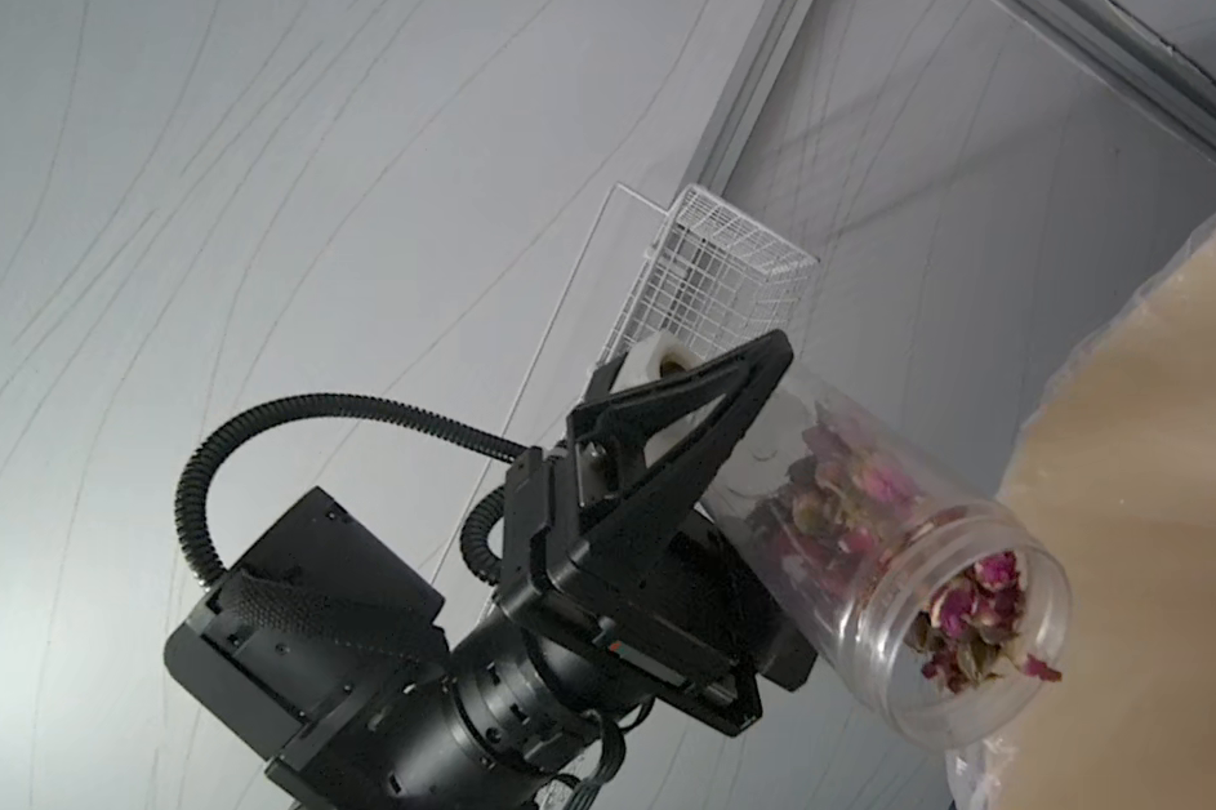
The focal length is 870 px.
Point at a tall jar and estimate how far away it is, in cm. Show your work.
Location: (926, 595)
Endpoints: (819, 649), (958, 481)
Apparent span = √((958 − 819)² + (649 − 481)²) = 218 px
True span ≈ 5.6 cm
Distance = focal length × true span / apparent span = 870 × 5.6 / 218 = 22.3 cm
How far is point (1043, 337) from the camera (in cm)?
70.4
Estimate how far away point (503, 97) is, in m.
0.621
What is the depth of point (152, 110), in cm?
58.5
